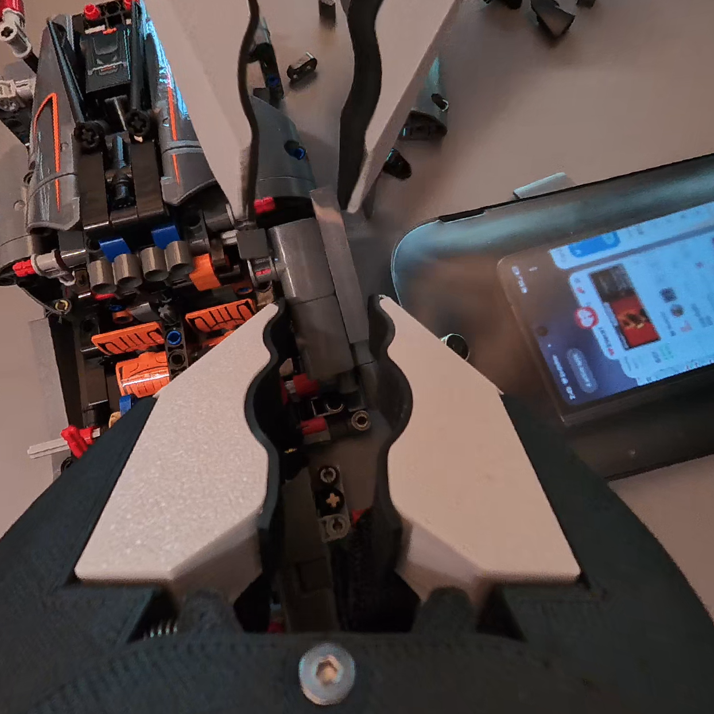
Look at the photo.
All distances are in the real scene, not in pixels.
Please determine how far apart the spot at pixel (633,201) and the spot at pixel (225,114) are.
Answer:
Around 0.165 metres
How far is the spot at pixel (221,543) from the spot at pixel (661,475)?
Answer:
Around 0.175 metres
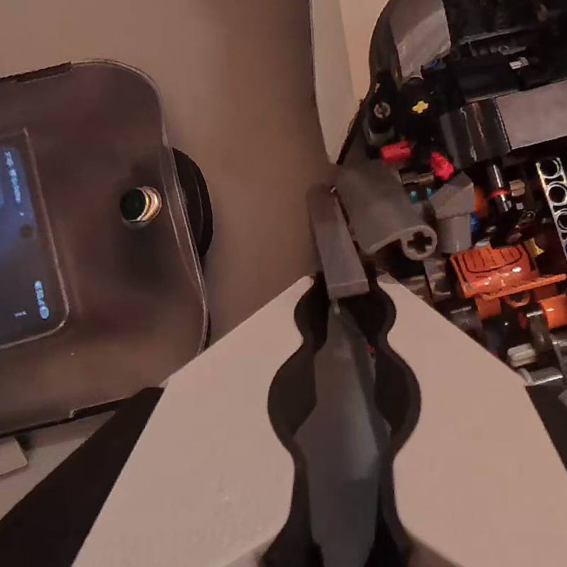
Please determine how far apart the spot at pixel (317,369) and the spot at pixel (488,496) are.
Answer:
Around 0.111 metres
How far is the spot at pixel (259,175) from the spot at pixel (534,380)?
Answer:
Around 0.114 metres
